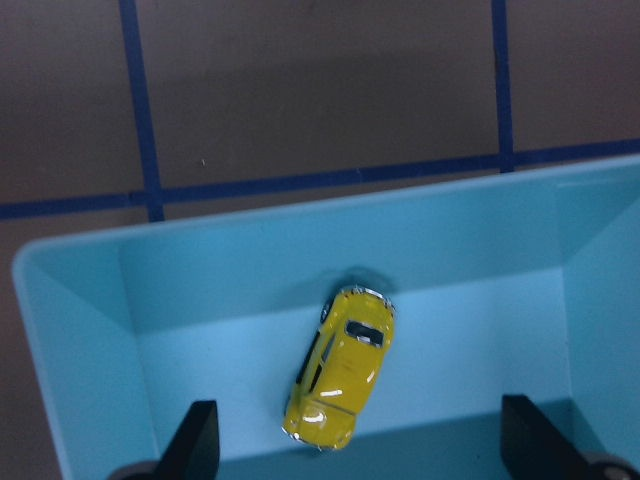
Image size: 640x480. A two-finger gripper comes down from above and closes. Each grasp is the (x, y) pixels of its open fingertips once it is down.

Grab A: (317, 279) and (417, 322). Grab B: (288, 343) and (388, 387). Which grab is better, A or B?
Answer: B

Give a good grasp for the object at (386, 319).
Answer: [[292, 347], [386, 380]]

